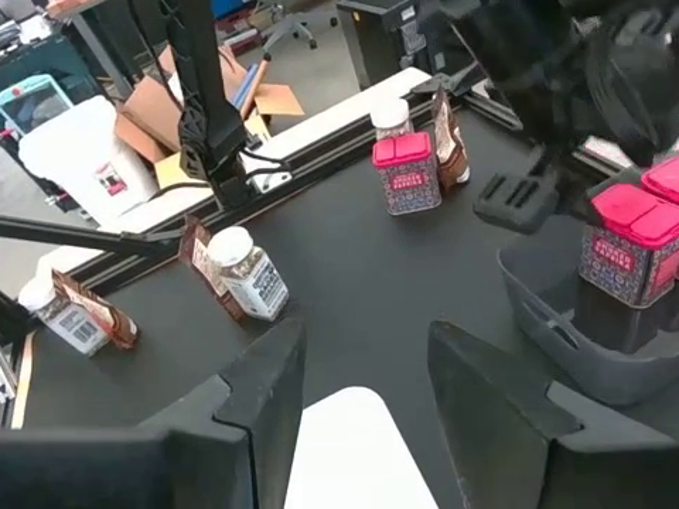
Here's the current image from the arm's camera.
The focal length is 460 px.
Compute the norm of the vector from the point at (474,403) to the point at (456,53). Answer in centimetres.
276.8cm

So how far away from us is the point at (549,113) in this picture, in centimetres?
30.2cm

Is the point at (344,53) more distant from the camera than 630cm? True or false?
false

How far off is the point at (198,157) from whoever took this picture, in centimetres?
59.0cm

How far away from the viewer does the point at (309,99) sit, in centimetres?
289.6cm

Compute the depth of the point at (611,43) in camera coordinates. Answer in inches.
10.0in

